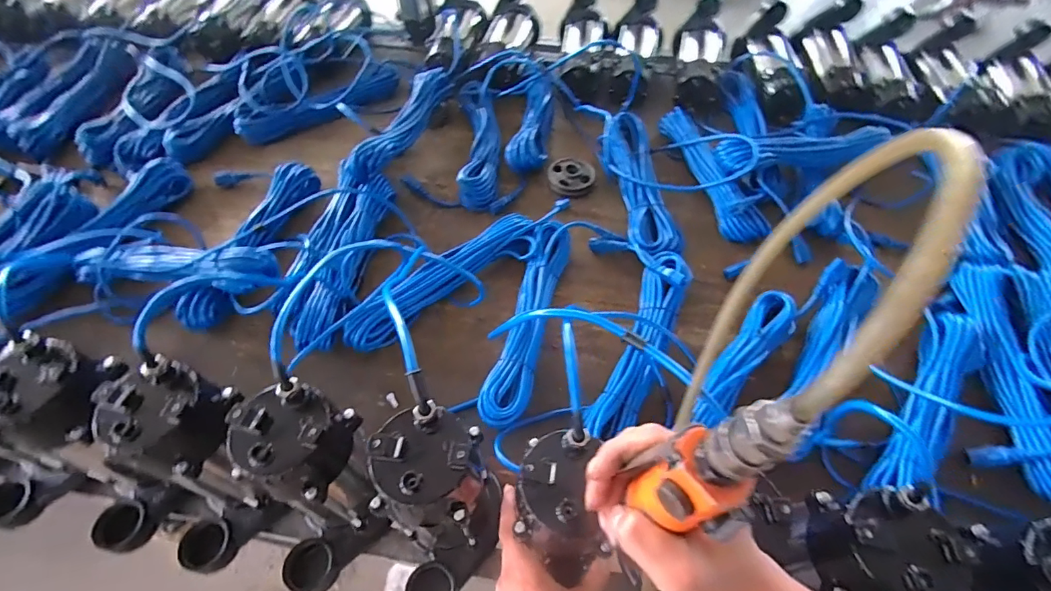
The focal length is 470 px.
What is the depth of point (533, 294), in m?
0.690
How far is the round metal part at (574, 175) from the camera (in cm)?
90.9
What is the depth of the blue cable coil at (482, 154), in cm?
94.5
